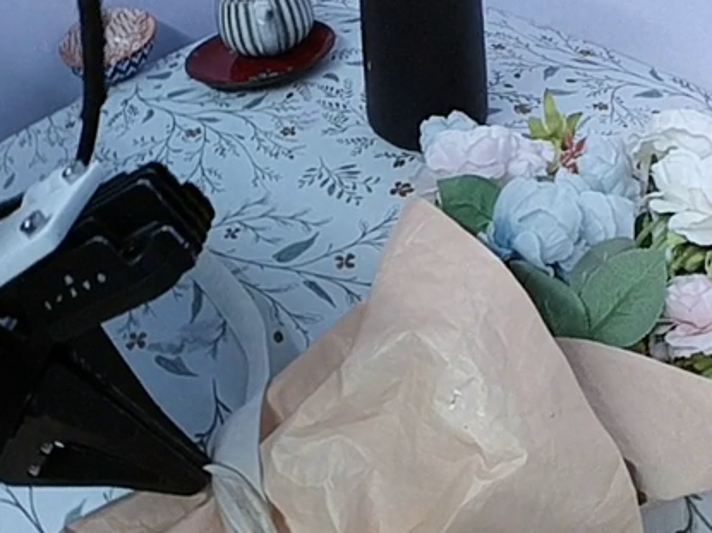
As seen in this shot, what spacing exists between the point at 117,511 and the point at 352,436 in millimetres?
101

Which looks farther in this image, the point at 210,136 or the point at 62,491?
the point at 210,136

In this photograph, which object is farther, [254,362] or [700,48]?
[700,48]

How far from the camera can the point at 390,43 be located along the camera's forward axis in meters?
0.386

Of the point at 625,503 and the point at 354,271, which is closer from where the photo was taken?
the point at 625,503

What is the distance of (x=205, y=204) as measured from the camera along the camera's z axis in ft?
0.478

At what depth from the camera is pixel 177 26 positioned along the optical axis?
0.693 meters

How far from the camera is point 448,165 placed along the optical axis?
0.299m

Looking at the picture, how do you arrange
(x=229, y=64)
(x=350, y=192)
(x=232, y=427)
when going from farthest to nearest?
1. (x=229, y=64)
2. (x=350, y=192)
3. (x=232, y=427)

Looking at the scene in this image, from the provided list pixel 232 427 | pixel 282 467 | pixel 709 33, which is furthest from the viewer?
pixel 709 33

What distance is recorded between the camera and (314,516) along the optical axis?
7.15 inches

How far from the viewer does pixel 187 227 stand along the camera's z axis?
13.3cm

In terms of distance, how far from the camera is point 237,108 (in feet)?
1.717

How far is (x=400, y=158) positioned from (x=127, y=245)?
0.337m

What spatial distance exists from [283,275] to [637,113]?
13.40 inches

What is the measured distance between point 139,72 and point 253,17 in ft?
0.583

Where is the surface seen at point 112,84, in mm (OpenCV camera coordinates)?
(-273, -208, 599)

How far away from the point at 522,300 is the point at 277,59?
0.461 m

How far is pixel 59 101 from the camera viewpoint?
0.635 meters

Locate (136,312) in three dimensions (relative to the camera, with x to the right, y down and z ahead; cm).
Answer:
(-14.1, 3.0, 35.7)

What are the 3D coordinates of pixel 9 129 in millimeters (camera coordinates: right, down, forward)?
(-417, -170, 607)

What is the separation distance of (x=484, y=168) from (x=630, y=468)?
164 millimetres

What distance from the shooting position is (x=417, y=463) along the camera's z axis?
6.67 inches
